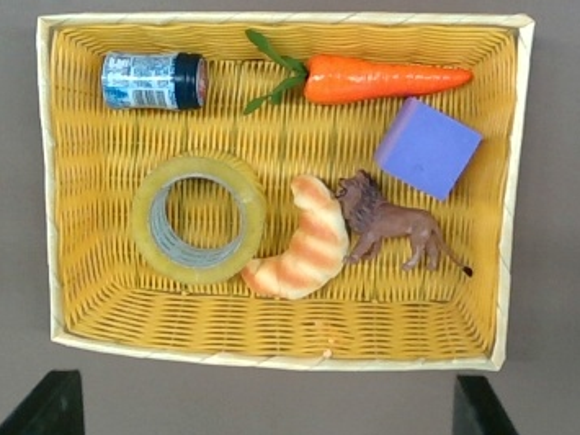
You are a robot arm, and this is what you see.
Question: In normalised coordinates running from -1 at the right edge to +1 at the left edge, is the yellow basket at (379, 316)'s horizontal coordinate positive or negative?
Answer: negative

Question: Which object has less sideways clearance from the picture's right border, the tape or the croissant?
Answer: the croissant

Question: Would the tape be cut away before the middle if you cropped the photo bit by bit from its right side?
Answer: no

